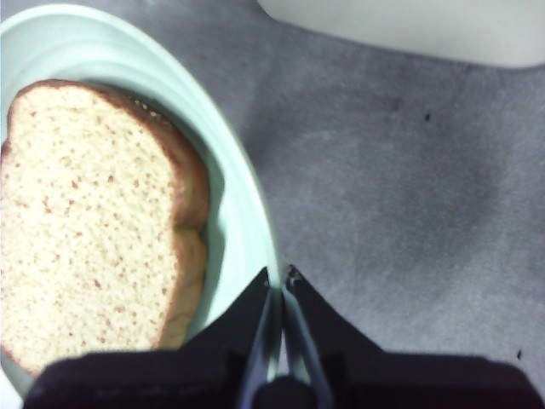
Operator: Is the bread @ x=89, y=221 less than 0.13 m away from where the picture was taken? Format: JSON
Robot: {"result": false}
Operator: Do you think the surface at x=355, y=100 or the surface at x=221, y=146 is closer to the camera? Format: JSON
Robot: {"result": "surface at x=221, y=146"}
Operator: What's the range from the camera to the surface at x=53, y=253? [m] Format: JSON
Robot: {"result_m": 0.183}
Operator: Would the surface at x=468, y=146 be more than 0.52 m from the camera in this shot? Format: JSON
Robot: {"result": false}
